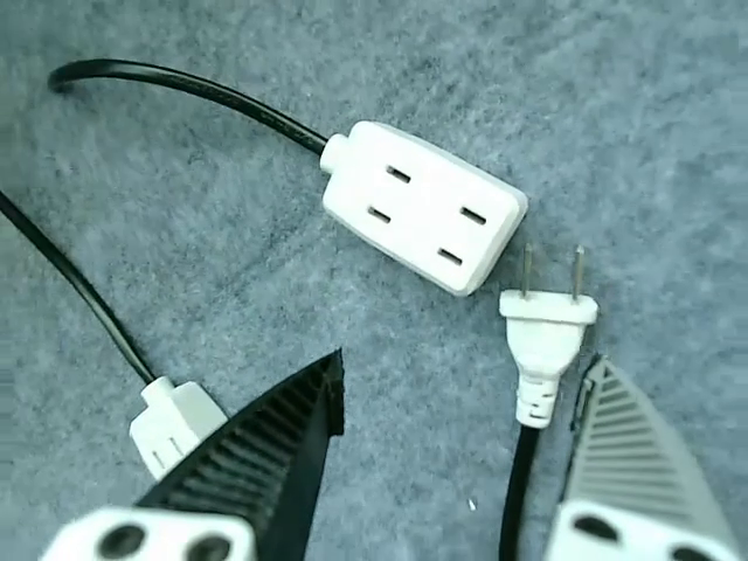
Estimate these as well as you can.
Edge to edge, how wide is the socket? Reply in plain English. Approximately 0.031 m.
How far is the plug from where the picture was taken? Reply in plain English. About 0.143 m.
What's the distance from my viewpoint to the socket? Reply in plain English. About 0.137 m from the camera.
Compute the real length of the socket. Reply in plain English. I make the socket about 0.057 m.
